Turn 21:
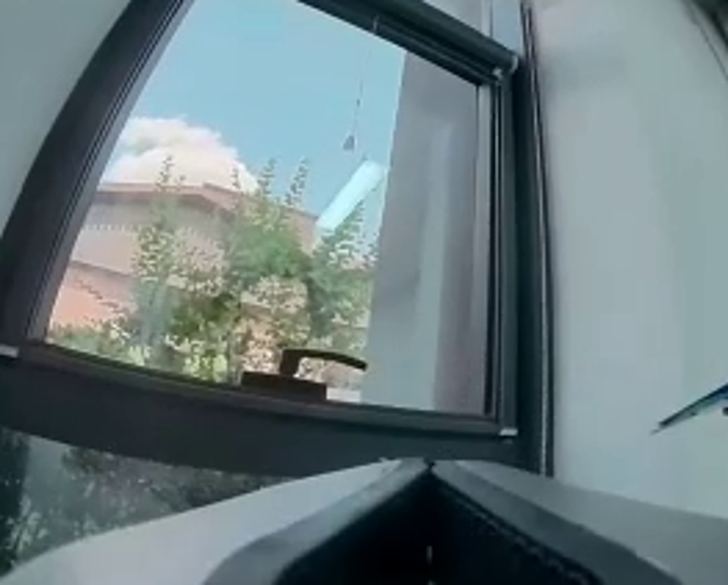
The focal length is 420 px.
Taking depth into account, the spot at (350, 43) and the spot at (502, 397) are 790mm apart.
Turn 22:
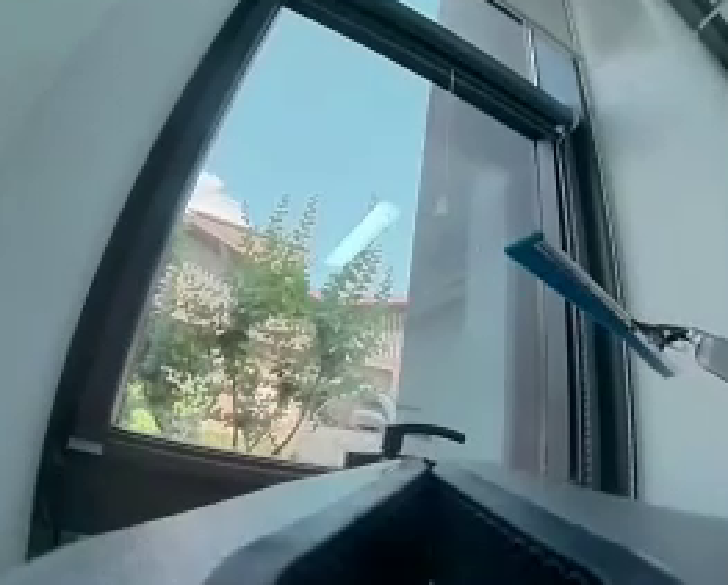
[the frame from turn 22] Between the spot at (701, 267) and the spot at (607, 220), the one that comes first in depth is the spot at (701, 267).
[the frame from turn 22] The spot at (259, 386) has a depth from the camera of 545mm.
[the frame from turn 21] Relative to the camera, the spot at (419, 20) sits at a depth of 738mm.
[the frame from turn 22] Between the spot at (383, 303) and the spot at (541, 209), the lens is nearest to the spot at (383, 303).
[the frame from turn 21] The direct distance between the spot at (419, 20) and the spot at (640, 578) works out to 912mm.
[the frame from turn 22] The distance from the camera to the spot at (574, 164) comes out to 805mm.
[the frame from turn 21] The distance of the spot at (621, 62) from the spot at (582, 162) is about 202mm.
